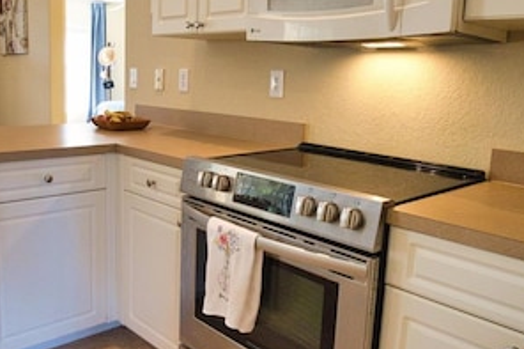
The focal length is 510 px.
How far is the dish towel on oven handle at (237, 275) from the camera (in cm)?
158.8
